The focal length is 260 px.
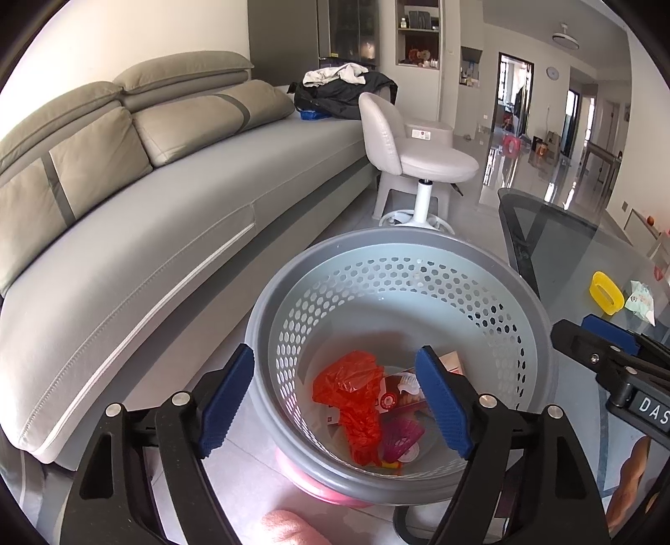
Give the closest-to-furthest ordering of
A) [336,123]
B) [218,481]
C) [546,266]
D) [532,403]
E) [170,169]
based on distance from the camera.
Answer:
1. [532,403]
2. [546,266]
3. [218,481]
4. [170,169]
5. [336,123]

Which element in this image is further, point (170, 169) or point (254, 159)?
point (170, 169)

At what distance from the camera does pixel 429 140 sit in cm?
87.7

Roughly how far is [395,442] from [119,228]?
54.0 centimetres

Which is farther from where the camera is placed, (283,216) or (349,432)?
(283,216)

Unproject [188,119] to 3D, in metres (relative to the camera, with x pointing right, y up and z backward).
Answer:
(-0.540, 0.595, -0.695)

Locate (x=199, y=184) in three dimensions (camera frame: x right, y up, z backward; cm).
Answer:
(-24.8, 17.8, -40.2)

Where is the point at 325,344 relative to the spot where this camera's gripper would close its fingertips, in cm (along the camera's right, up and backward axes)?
(-1.1, -4.5, -18.9)

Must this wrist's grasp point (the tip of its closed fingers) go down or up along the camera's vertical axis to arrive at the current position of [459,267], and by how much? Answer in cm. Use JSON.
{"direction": "up", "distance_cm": 5.0}

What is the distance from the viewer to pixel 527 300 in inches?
7.49

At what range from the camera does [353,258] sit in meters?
0.28

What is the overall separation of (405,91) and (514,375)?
233.3cm

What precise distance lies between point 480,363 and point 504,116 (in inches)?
234.35

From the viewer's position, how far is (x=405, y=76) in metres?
1.61

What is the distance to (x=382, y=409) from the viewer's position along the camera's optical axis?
11.87 inches

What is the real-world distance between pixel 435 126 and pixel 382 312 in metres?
0.96

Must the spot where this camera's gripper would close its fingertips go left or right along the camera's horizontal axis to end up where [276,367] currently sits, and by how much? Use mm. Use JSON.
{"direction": "left", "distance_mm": 49}

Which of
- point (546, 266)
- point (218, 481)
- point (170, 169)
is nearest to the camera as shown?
point (546, 266)

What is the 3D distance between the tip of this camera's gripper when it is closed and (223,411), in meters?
0.07

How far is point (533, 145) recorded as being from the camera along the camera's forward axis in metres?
3.27

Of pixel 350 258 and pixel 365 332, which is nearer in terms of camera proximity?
pixel 350 258

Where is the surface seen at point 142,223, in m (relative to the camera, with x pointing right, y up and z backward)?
(-0.292, 0.087, -0.303)

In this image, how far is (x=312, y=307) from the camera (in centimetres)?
28.1

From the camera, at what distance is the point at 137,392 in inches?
12.70

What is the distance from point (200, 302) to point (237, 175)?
0.811 ft

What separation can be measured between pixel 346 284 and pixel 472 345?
174 millimetres

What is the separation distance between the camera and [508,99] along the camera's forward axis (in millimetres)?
3335
